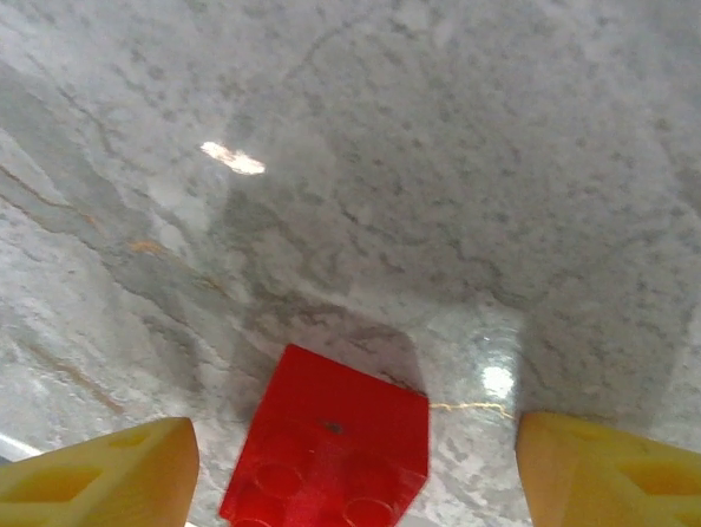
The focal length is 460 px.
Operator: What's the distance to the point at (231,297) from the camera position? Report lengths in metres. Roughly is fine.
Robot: 0.09 metres
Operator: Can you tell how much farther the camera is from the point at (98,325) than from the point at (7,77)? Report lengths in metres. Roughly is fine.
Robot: 0.02 metres
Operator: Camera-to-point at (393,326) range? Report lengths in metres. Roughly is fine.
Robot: 0.09 metres
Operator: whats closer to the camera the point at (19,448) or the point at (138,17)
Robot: the point at (138,17)
